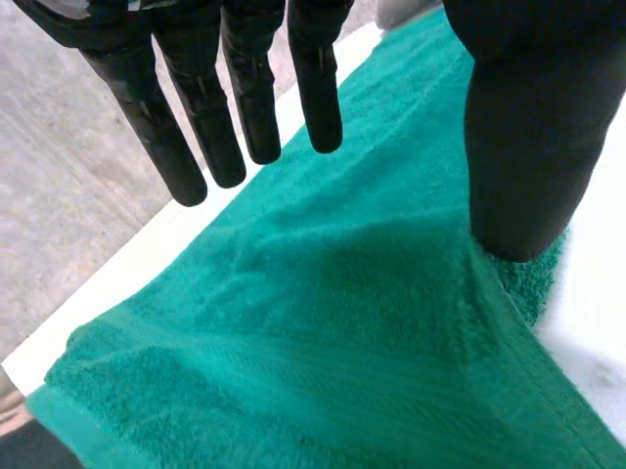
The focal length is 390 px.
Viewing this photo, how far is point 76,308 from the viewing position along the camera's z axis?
0.542 meters

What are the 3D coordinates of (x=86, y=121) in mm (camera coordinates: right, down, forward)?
(-360, -184, 602)

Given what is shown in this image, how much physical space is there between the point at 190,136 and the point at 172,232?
0.234m

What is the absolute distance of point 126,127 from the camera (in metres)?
0.638

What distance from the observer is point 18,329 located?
22.27 inches

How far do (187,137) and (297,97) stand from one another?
215 mm

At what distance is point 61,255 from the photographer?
593mm

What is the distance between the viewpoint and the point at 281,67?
808 millimetres

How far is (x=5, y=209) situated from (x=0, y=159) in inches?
2.79

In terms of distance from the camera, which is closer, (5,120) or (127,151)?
(5,120)

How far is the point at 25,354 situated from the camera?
520 mm

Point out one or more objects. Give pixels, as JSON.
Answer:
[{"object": "towel", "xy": [323, 331]}]

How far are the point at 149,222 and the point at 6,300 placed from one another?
229 mm

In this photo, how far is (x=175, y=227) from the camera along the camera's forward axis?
1.831 ft

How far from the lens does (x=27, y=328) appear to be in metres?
0.572

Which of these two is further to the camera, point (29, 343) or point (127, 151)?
point (127, 151)

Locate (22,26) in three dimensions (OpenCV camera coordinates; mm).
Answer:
(-417, -303, 547)
